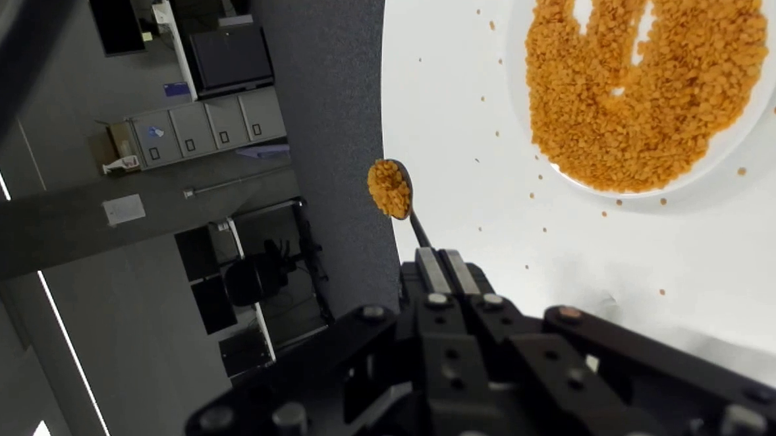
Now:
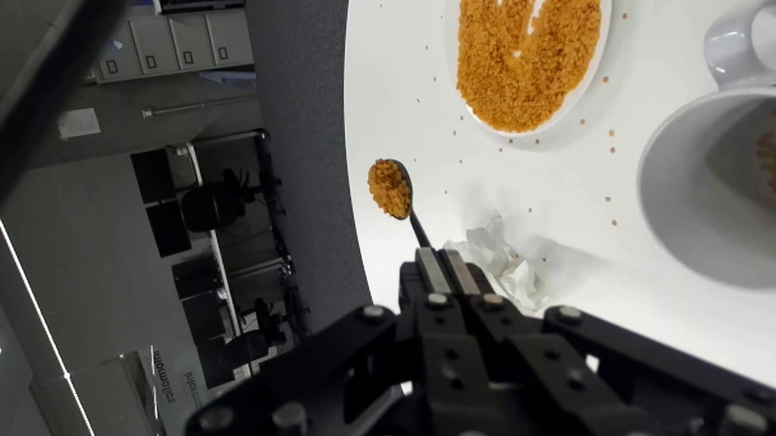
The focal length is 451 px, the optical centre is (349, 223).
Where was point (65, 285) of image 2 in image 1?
[116, 370]
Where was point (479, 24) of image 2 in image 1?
[556, 62]
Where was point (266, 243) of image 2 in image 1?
[311, 311]
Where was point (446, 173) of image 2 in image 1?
[525, 244]
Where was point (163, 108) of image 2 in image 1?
[203, 187]
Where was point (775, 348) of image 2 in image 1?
out of view
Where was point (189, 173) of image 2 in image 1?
[231, 247]
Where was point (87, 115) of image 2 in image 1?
[133, 201]
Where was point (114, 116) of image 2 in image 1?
[157, 199]
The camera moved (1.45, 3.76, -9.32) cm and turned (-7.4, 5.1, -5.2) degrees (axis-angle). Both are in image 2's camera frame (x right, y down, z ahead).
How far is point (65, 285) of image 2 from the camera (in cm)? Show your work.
Match in image 1: (116, 370)
Lens distortion: small
With the camera's turn undone = (116, 370) rotated by (7.4, -5.1, 5.2) degrees = (61, 290)
Disparity in y = 290 − 285 = 5 px, too small to triangulate
Depth by eye ≈ 436.3 cm
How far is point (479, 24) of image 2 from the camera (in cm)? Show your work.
Match in image 1: (556, 62)
Lens distortion: small
With the camera's turn undone = (556, 62) rotated by (7.4, -5.1, 5.2) degrees = (535, 19)
Disparity in x = 535 − 479 = 56 px
Pixels from centre = 535 − 349 = 186 px
Depth = (focal length × move right − pixels from centre × move ahead) ÷ disparity = (451 × 1.45 − 186 × (-9.32)) ÷ 56 = (653.95 − (-1733.52)) ÷ 56 = 2387.47 ÷ 56 = 42.6 cm
